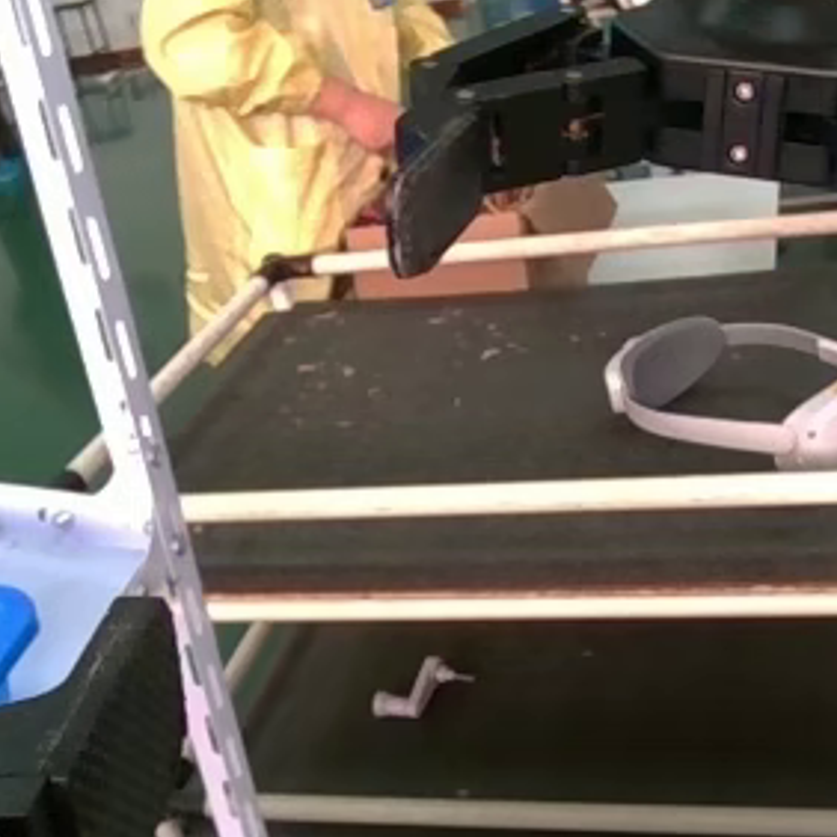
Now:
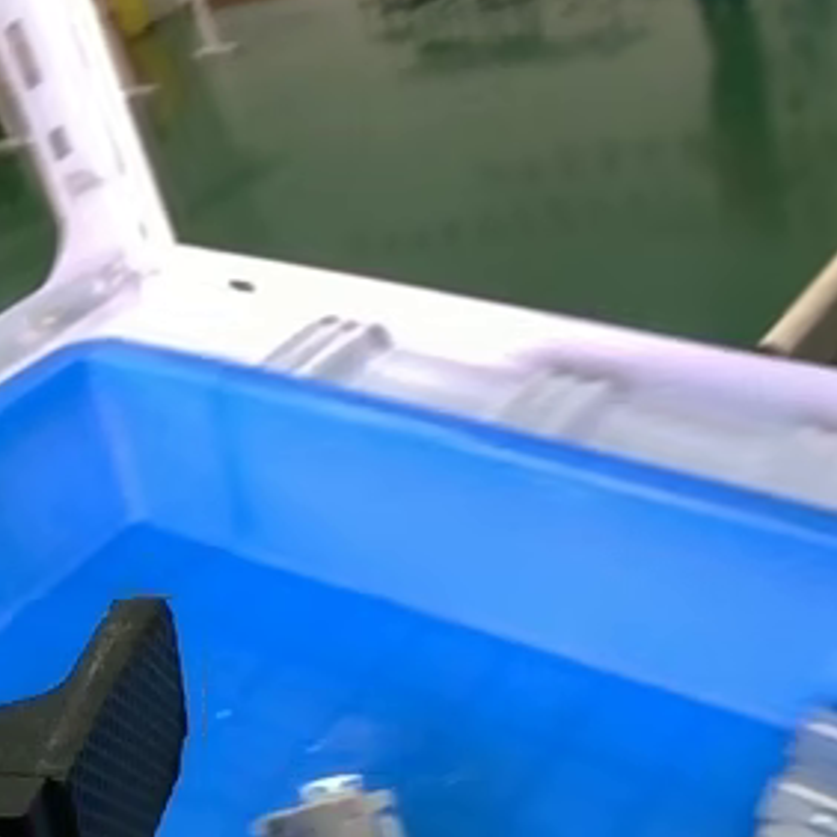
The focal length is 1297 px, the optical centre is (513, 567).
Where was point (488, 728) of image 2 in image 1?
out of view
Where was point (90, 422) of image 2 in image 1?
out of view
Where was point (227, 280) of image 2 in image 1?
out of view
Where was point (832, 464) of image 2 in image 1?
out of view
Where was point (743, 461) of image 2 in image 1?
out of view
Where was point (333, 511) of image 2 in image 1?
out of view
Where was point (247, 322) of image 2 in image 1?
out of view
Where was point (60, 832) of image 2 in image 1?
on the gripper
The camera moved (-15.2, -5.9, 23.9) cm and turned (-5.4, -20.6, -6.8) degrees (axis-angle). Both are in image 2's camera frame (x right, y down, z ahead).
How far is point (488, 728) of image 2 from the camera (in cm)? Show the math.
In image 1: out of view, so can't triangulate
Estimated depth ≈ 38.1 cm
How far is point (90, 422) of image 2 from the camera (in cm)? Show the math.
In image 1: out of view, so can't triangulate
Estimated depth ≈ 44.6 cm
